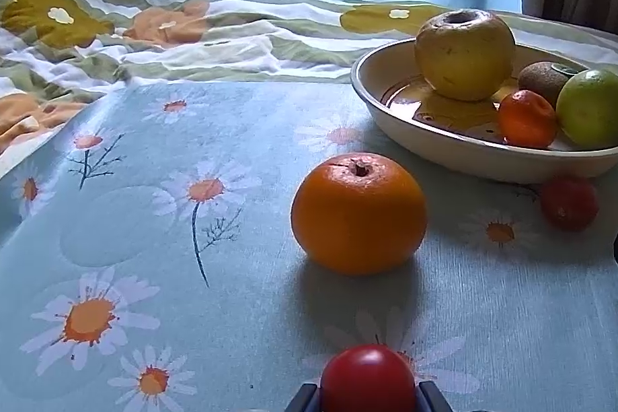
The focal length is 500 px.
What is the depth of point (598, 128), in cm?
26.2
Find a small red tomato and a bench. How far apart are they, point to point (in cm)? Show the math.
Small red tomato: at (367, 394), depth ~ 14.0 cm
Bench: at (7, 232), depth ~ 23.7 cm
Gap across the image ~ 22.0 cm
Depth gap = 23.7 - 14.0 = 9.7 cm
Total distance = sqrt(gap across the image**2 + depth gap**2) = sqrt(22.0**2 + 9.7**2) = 24.0 cm
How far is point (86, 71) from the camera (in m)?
0.903
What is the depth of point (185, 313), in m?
0.205
